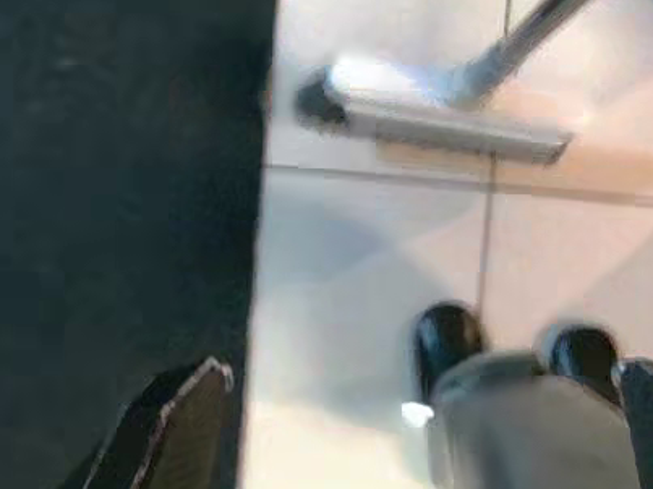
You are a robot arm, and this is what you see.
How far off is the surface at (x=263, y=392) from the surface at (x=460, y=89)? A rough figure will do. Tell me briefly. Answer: 14 inches or so.
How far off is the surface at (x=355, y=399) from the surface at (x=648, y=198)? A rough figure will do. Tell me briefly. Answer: 15 inches or so.
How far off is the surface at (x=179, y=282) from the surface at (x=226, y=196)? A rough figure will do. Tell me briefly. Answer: 4 inches or so.
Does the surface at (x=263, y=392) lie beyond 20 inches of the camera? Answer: yep
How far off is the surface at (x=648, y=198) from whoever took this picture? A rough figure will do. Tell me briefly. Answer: The depth is 27 inches.
